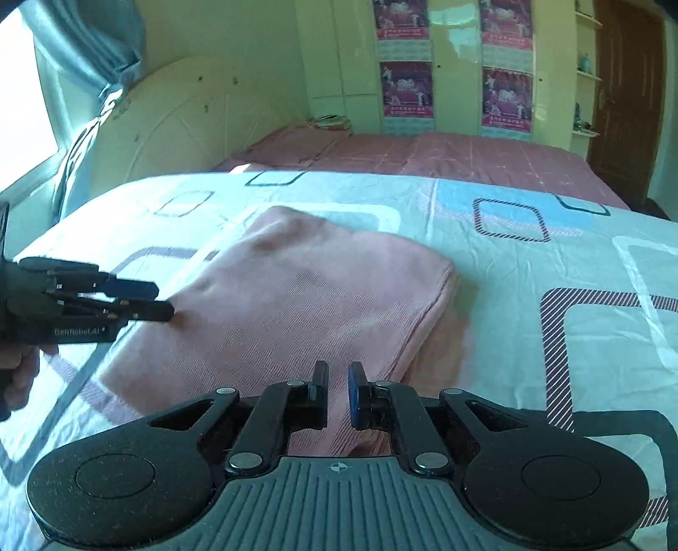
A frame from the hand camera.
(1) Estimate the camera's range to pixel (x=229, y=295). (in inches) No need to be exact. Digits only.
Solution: 11
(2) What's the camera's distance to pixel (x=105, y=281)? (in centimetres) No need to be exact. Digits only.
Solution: 23
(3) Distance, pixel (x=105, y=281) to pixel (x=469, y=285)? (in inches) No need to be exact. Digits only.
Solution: 14
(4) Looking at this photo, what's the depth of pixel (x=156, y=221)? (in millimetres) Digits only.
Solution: 516
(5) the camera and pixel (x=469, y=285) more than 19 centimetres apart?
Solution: Yes
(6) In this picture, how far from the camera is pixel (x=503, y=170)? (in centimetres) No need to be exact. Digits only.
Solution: 115
